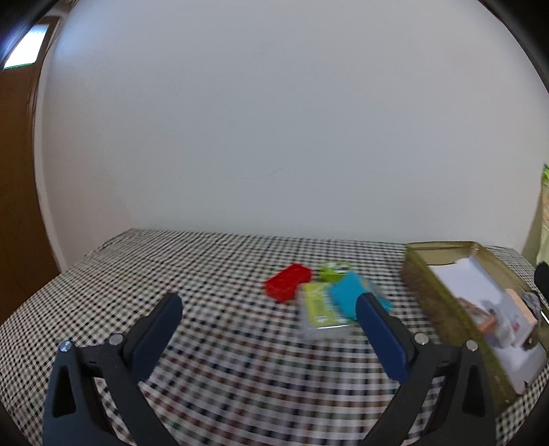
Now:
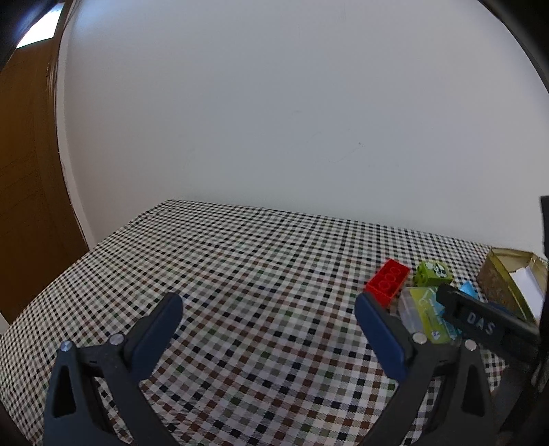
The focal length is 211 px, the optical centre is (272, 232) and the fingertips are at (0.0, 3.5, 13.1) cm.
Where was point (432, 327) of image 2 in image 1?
[320, 313]
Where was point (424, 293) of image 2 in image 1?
[317, 287]
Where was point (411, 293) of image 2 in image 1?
[305, 288]
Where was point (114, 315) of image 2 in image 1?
[99, 326]
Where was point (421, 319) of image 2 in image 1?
[311, 308]
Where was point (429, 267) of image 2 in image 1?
[329, 266]
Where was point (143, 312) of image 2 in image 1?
[125, 322]
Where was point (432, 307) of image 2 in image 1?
[324, 297]
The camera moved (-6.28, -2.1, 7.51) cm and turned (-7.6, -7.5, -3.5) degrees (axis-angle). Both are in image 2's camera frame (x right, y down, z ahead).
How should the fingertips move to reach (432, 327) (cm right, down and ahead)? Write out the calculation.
In image 1: (320, 313)
Lens distortion: too large to triangulate
Depth by eye ≈ 15.1 cm
Right of the camera ≈ 16.2 cm
Down from the camera ≈ 9.6 cm
From the fingertips = (right, down, depth) − fingertips = (16.2, 9.6, 15.1) − (0.0, 3.5, 13.1) = (16.2, 6.1, 2.0) cm
Is that point where the fingertips would close? no
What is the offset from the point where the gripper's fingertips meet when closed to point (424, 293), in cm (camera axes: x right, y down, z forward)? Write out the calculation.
In image 1: (317, 287)
Lens distortion: too large to triangulate
Depth by eye ≈ 19.1 cm
Right of the camera ≈ 17.7 cm
Down from the camera ≈ 7.1 cm
From the fingertips = (right, down, depth) − fingertips = (17.7, 7.1, 19.1) − (0.0, 3.5, 13.1) = (17.7, 3.6, 6.0) cm
Is that point where the fingertips would close? no
